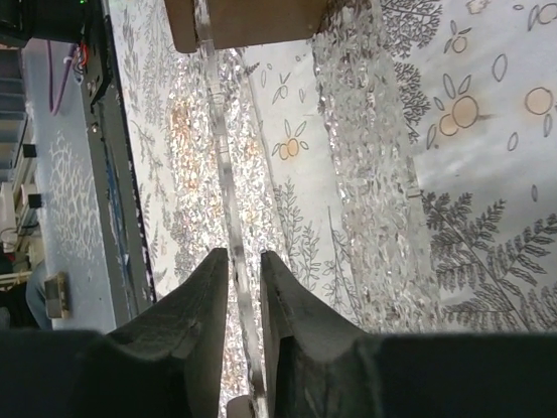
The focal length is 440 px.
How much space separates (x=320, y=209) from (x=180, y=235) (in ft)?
0.541

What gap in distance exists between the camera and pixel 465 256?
0.167 metres

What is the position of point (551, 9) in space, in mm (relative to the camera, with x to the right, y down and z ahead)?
(84, -62, 139)

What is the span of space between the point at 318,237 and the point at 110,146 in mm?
337

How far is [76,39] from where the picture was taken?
492 mm

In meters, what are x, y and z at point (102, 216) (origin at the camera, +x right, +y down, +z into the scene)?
(-0.212, 0.008, 0.507)

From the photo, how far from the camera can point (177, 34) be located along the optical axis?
175mm

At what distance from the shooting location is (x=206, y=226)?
0.315 meters

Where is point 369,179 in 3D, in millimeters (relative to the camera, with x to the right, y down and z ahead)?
(40, -13, 199)

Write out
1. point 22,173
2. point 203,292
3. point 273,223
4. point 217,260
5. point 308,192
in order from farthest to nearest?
1. point 22,173
2. point 273,223
3. point 308,192
4. point 217,260
5. point 203,292

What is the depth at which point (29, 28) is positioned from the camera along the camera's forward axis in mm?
446

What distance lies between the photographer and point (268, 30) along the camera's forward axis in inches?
7.83

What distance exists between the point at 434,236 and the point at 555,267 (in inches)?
1.67

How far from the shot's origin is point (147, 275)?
0.417 metres

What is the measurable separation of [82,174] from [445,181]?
52.2cm

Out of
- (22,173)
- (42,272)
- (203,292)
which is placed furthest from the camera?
(42,272)

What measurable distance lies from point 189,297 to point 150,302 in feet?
1.124

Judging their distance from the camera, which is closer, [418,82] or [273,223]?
[418,82]

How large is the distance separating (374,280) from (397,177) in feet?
0.157

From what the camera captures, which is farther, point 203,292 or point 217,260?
point 217,260

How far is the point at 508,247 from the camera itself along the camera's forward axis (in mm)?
155

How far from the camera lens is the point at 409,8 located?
0.177 meters

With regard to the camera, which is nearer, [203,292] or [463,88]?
[203,292]
